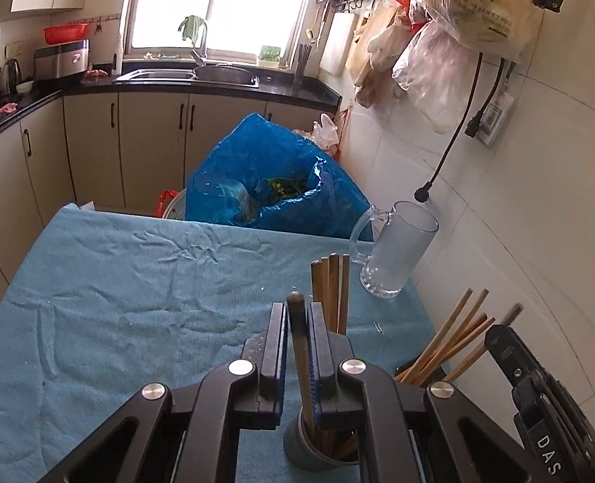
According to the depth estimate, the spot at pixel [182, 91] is 1099 mm from the camera.
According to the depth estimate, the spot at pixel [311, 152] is 727 mm from the camera.
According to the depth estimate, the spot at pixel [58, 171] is 1078 mm from the camera.
